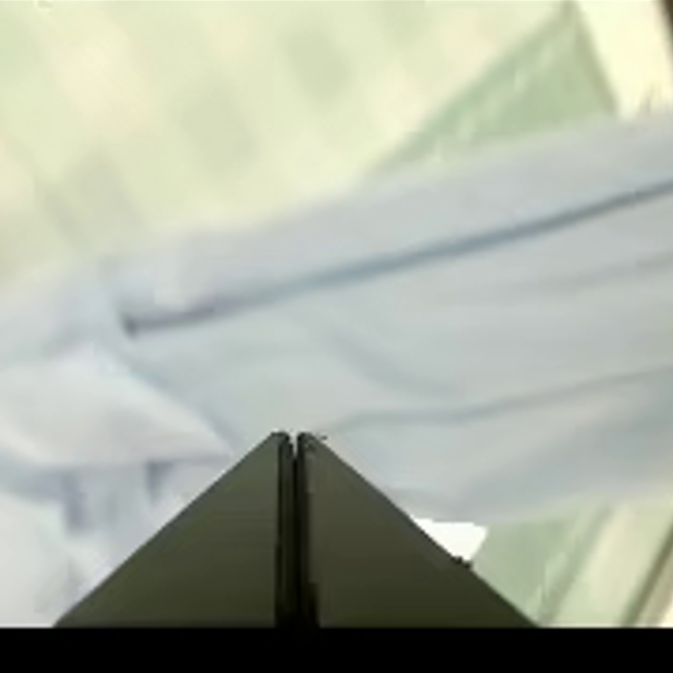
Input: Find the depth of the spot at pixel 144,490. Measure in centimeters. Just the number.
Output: 38.4
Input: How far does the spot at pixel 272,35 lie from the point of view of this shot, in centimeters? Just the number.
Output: 45.0
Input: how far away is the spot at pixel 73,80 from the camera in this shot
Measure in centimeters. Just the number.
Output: 37.5
